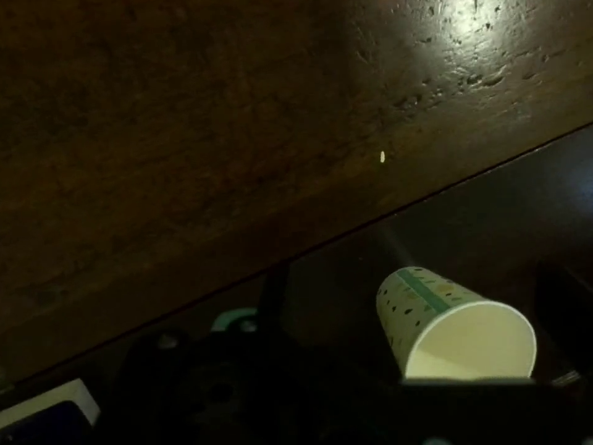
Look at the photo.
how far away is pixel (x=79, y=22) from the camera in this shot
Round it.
Roughly 32 cm.

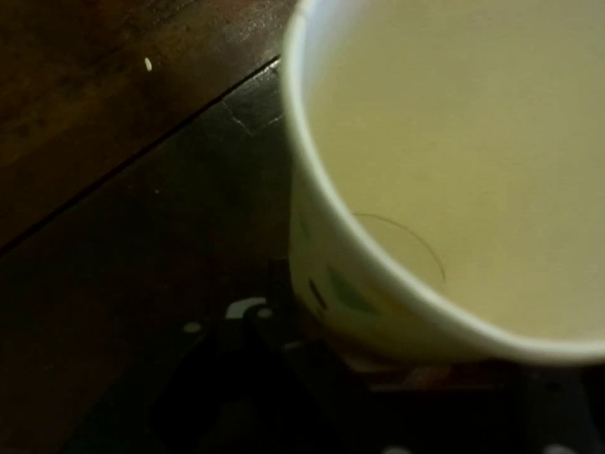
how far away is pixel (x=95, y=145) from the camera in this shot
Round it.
Roughly 27 cm.

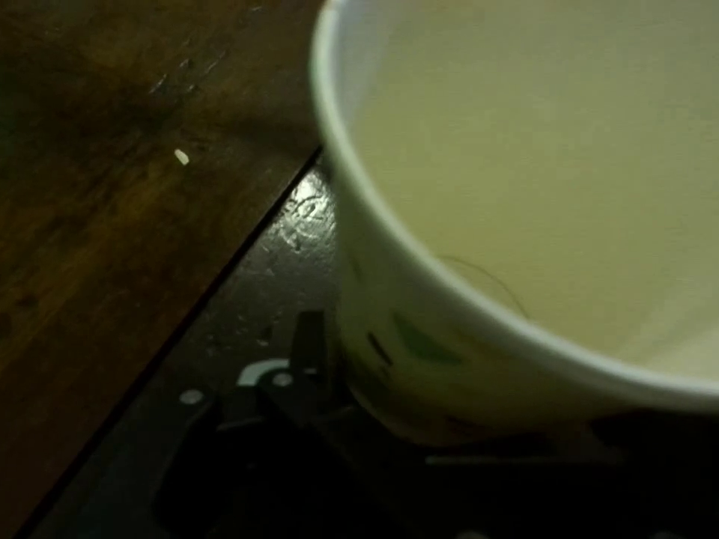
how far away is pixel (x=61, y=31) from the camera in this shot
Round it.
Roughly 25 cm.

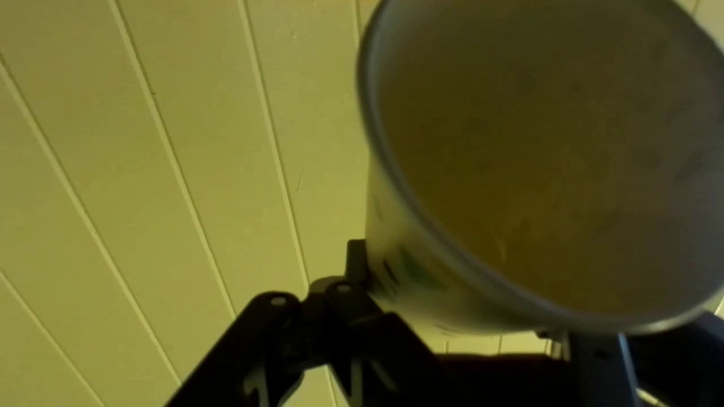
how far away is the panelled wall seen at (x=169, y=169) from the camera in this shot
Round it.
Roughly 34 cm.

